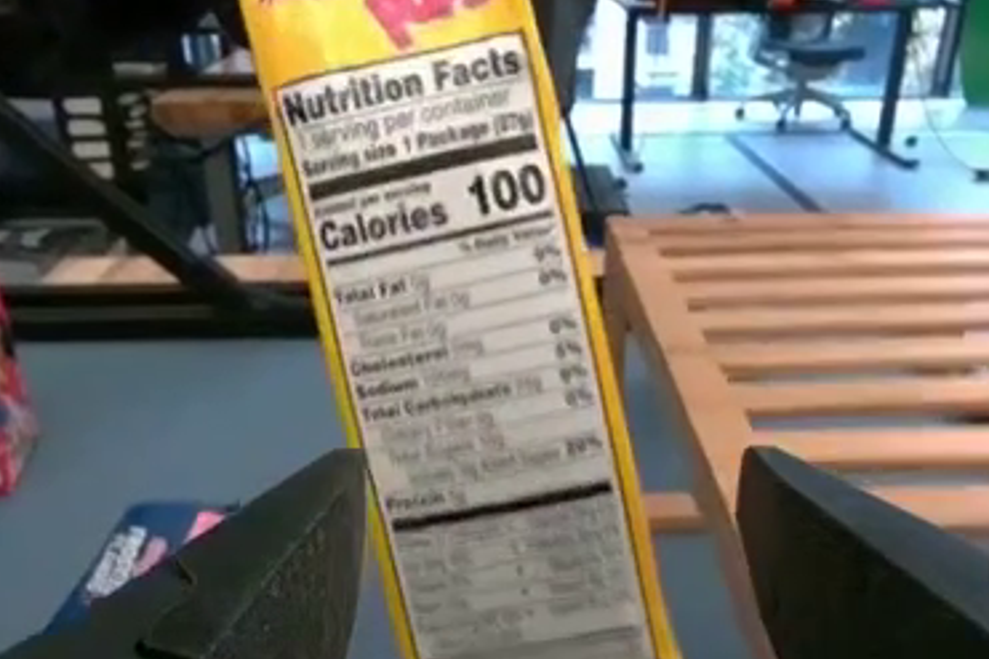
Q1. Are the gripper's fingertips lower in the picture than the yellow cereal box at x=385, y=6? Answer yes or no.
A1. Yes

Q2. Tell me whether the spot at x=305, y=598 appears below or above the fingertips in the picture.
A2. Below

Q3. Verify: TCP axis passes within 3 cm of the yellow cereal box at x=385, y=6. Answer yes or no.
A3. No

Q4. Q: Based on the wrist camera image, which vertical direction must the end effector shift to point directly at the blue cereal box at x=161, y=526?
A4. Down

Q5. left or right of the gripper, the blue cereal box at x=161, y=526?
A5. Left

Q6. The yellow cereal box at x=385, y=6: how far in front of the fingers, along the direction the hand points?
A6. 3.3 cm

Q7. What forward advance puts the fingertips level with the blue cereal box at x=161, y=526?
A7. 13.9 cm

